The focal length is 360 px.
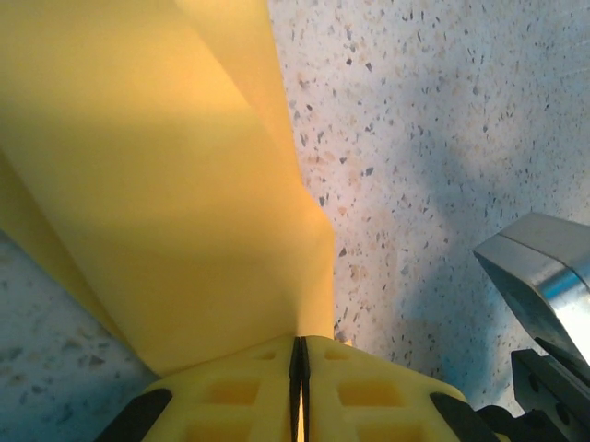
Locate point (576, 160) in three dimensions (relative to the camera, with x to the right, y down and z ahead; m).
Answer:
(0.187, -0.040, 0.235)

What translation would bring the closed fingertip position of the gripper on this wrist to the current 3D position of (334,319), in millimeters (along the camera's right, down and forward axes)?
(10, -5, 12)

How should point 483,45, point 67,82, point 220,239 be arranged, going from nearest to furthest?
1. point 67,82
2. point 220,239
3. point 483,45

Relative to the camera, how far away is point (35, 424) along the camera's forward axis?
0.204 ft

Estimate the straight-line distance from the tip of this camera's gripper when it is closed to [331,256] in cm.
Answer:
2.7

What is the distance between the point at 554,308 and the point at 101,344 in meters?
0.099

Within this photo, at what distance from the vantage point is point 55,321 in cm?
6.3

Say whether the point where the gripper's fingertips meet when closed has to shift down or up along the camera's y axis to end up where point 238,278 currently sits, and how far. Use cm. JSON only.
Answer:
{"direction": "up", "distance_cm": 2.1}

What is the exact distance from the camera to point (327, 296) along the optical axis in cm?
10.3

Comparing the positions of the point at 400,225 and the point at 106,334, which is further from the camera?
the point at 400,225

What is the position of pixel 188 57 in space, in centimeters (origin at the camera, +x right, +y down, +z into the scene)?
(-2.1, -3.2, 7.0)

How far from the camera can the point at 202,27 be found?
0.071 metres

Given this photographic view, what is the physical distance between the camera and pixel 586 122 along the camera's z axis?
0.798ft

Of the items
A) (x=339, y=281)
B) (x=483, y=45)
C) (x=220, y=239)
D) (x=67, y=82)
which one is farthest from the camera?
(x=483, y=45)

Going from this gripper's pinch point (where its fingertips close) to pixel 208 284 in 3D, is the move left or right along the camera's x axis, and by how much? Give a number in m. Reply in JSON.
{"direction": "left", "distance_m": 0.020}

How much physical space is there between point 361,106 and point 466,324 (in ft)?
0.359

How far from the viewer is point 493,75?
0.156 meters

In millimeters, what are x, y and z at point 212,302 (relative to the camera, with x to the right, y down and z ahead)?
(-18, 18, 79)

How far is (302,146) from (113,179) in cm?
4.7

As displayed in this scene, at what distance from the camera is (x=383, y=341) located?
121mm

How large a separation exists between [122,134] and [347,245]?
0.067 meters

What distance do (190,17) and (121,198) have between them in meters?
0.038

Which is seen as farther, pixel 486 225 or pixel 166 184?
pixel 486 225

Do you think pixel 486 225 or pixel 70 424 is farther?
pixel 486 225

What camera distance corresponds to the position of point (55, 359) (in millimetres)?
63

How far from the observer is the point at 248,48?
0.262 ft

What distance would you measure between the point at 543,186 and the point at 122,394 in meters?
0.225
